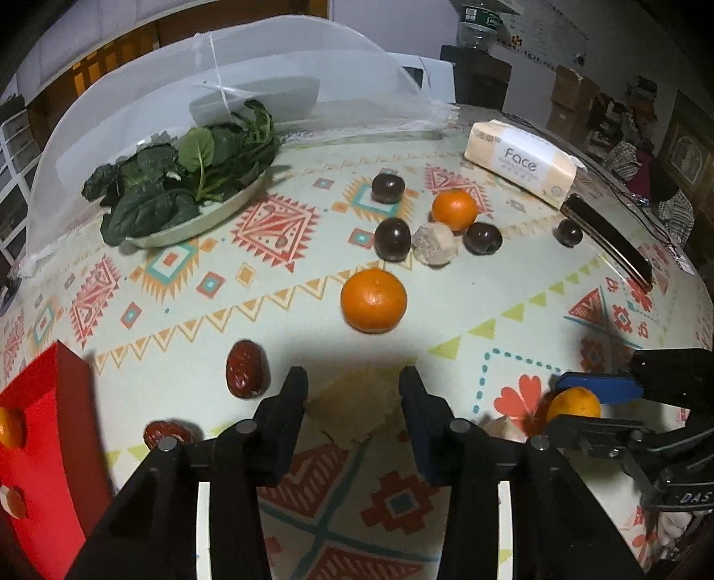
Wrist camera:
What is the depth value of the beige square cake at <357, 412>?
12.4 cm.
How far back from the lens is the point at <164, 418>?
11.6 cm.
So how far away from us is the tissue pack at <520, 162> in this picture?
24.7 cm.
